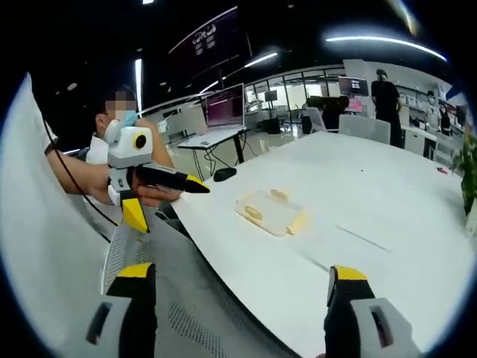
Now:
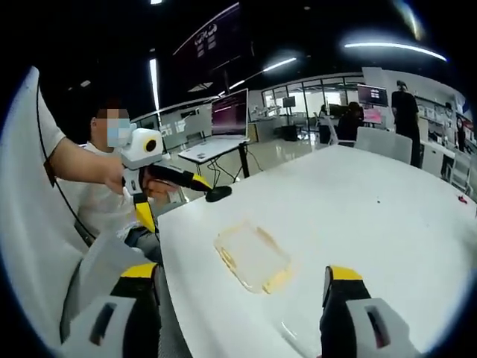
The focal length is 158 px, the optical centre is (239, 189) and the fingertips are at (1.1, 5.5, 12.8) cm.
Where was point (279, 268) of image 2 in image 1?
[297, 215]
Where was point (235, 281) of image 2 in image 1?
[261, 231]
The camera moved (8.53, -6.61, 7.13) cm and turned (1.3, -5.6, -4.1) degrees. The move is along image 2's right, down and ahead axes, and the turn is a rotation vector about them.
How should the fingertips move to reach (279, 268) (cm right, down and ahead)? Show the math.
Same point in image 1: (297, 215)
Lens distortion: too large to triangulate
Depth ≈ 26.8 cm
Right of the camera ≈ 7.8 cm
Down from the camera ≈ 15.1 cm
From the fingertips = (right, down, depth) − fingertips = (7.8, 15.1, 26.8) − (1.1, 5.5, 12.8) = (6.7, 9.6, 14.0) cm
If I closed now, would that point be between the fingertips? no
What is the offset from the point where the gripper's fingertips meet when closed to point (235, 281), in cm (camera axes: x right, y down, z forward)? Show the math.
Same point in image 1: (261, 231)
Lens distortion: too large to triangulate
Depth ≈ 26.2 cm
Right of the camera ≈ -0.8 cm
Down from the camera ≈ 17.3 cm
From the fingertips = (right, down, depth) − fingertips = (-0.8, 17.3, 26.2) − (1.1, 5.5, 12.8) = (-1.9, 11.8, 13.4) cm
If I closed now, would that point be between the fingertips? no
